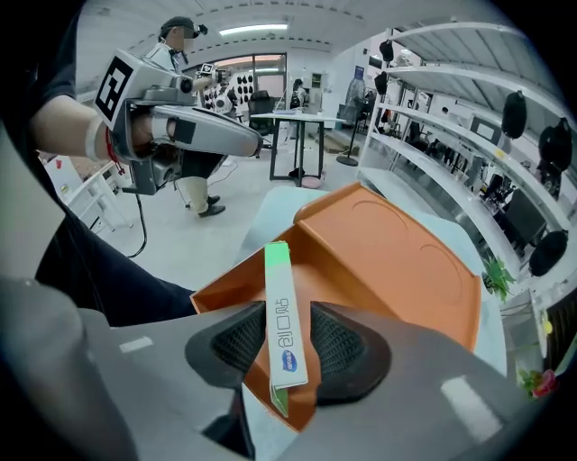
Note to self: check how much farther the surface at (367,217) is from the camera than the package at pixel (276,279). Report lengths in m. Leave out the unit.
0.05

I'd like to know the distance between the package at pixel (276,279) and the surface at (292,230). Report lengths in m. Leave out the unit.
0.07

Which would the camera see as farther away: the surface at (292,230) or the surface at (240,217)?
surface at (240,217)

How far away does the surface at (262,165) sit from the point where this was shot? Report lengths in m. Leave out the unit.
2.03

